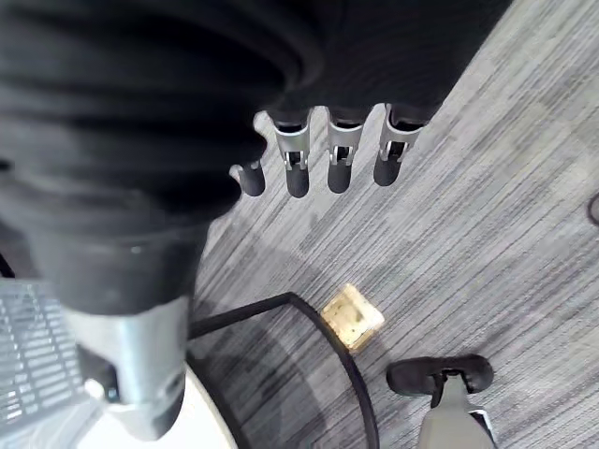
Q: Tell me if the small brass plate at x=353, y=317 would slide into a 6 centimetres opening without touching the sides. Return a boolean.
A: False
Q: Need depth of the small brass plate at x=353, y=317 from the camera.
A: About 22.8 inches.
